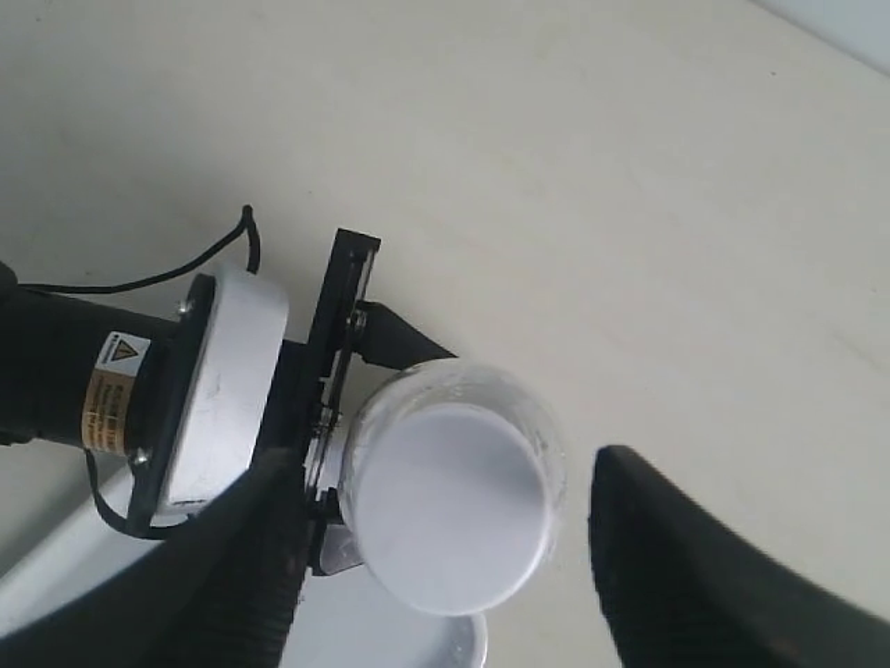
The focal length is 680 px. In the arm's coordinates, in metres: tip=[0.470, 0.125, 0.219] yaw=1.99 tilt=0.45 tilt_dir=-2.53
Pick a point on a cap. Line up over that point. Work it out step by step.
Cap: pixel (448, 508)
Where the gripper would land: (453, 495)
Error right in the image ≈ -0.001 m
Error up in the image ≈ -0.002 m
Image right, in the arm's axes = (cos(yaw), sin(yaw)) = (cos(1.99), sin(1.99)) = (-0.407, 0.913)
Image up, in the arm's axes = (-sin(yaw), cos(yaw)) = (-0.913, -0.407)
Move = error right × image right + error up × image up = -0.001 × (-0.407, 0.913) + (-0.002) × (-0.913, -0.407) = (0.002, 0.000) m
Goal = tip + move = (0.470, 0.125) + (0.002, 0.000) = (0.472, 0.125) m
Distance to move = √(0.002² + 0.000²) = 0.002 m
Already lined up (within 0.02 m)? 0.002 < 0.02, so yes
